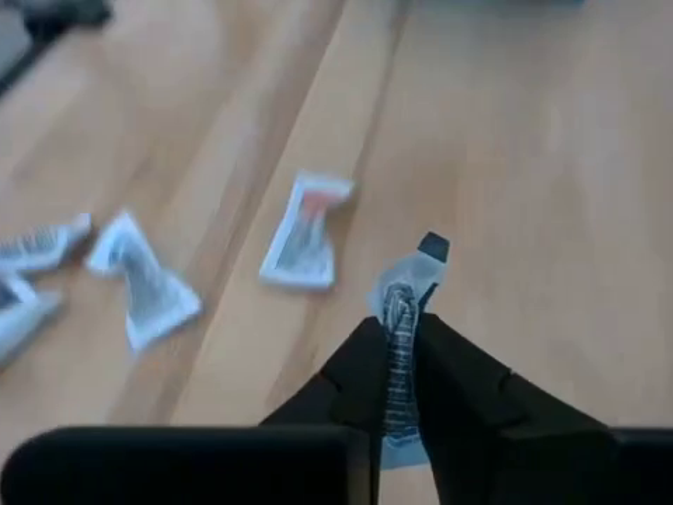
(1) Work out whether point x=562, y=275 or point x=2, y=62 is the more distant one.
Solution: point x=2, y=62
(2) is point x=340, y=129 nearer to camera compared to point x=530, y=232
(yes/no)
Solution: no
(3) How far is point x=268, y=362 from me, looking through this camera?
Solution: 7.3 inches
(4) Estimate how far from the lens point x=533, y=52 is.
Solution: 11.6 inches
